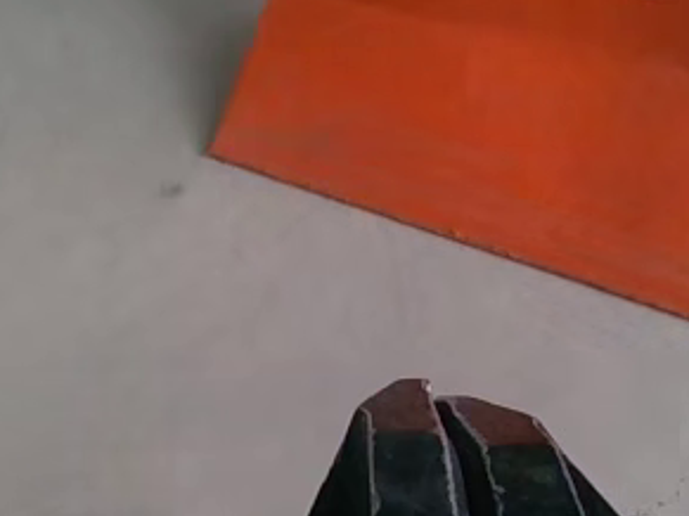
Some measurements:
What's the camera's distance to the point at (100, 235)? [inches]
Approx. 7.7 inches.
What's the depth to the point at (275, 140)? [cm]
Approx. 20.0 centimeters.
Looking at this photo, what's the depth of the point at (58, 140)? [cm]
Approx. 20.7 centimeters.
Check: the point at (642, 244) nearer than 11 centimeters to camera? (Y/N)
N.
